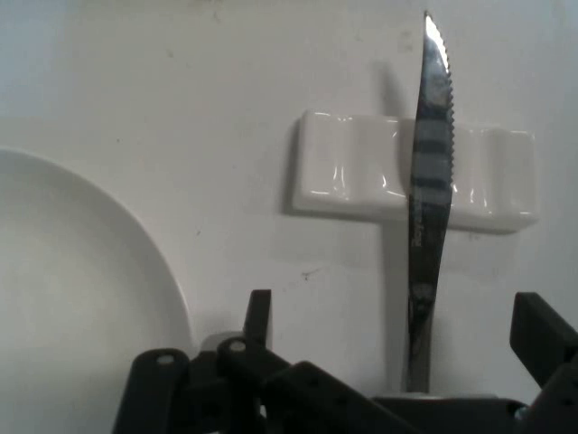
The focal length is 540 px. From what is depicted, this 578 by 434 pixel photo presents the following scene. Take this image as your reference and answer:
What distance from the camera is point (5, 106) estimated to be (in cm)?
23.4

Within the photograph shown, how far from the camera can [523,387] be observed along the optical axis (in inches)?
8.89

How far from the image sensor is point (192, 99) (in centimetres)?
23.9

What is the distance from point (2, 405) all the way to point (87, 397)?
0.105ft

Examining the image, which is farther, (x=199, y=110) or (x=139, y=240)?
(x=199, y=110)

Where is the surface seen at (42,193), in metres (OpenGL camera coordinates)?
(-0.096, 0.009, -0.214)

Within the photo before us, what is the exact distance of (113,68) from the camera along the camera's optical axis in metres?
0.24

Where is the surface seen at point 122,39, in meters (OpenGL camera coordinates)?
(-0.074, 0.078, -0.242)

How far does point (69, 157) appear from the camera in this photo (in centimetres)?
23.1

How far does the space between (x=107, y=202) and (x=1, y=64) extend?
0.282 feet

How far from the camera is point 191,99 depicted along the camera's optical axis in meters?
0.24

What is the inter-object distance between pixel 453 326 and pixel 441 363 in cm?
1.6

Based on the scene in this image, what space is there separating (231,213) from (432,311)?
0.301 ft

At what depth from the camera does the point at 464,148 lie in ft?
0.74

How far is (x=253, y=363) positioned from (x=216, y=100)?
146 mm

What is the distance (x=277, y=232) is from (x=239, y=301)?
3.3 centimetres

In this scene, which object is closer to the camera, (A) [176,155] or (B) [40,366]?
(B) [40,366]

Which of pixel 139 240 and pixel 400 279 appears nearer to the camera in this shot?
pixel 139 240

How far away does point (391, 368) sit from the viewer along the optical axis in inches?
8.82

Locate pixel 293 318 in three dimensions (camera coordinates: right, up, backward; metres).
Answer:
(0.001, -0.042, -0.225)

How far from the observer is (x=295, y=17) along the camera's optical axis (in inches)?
9.78
